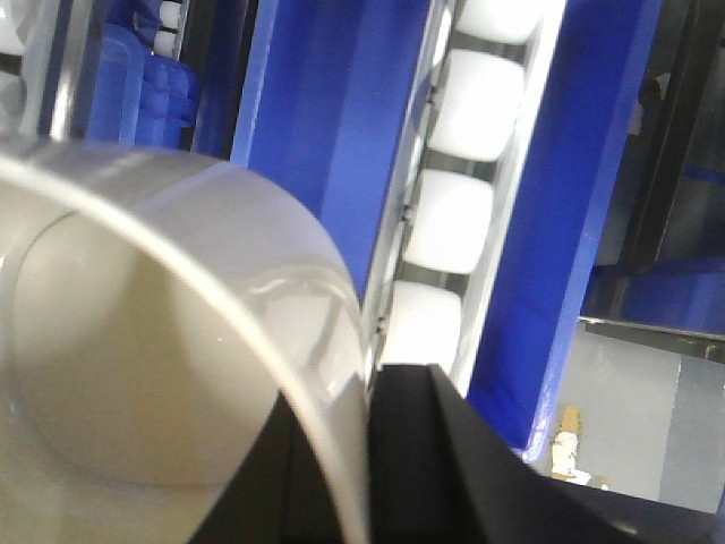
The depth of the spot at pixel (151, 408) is 16cm.
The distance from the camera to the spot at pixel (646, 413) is 122cm.
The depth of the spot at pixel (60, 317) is 16cm.
